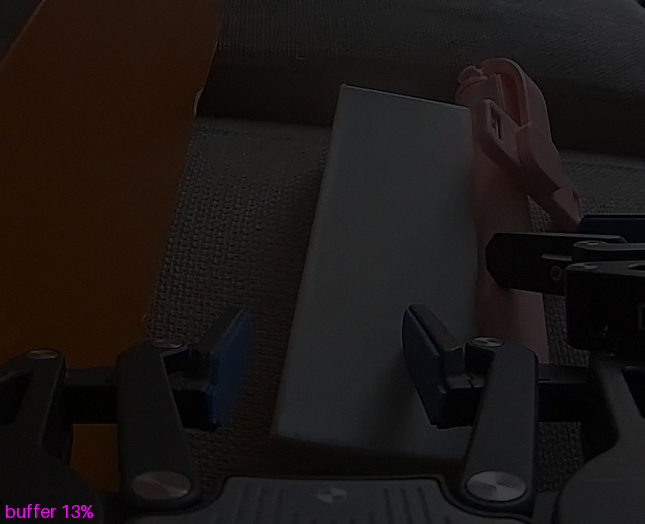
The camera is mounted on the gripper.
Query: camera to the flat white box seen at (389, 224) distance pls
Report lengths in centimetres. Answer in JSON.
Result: {"value_cm": 19.3}
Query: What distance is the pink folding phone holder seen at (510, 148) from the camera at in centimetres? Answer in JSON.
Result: {"value_cm": 19.7}
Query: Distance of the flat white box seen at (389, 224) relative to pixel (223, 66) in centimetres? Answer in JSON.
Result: {"value_cm": 14.1}
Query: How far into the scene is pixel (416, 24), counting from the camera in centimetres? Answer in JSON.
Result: {"value_cm": 30.5}
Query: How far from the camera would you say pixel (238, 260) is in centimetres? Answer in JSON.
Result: {"value_cm": 21.3}
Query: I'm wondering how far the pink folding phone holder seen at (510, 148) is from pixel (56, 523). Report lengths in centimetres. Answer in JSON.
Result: {"value_cm": 18.7}
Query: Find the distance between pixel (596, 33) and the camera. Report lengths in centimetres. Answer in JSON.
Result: {"value_cm": 32.2}
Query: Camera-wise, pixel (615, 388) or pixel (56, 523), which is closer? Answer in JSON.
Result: {"value": "pixel (56, 523)"}
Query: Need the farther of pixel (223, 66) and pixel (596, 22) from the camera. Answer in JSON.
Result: {"value": "pixel (596, 22)"}
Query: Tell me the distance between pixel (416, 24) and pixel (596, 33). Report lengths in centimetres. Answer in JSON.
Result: {"value_cm": 12.7}
